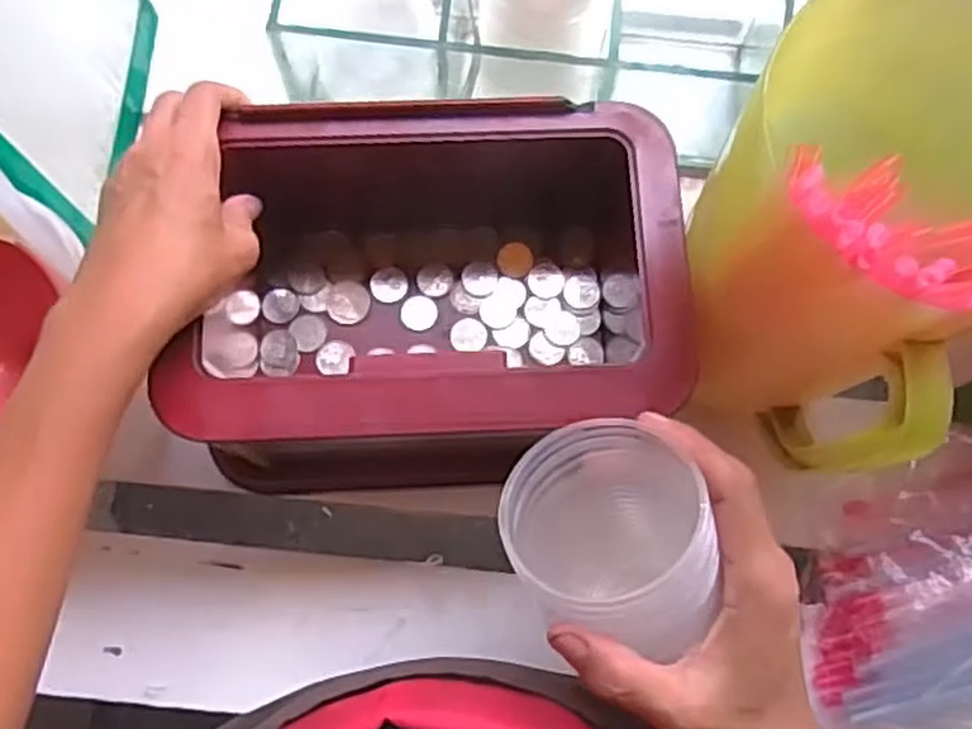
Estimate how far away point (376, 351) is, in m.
0.411
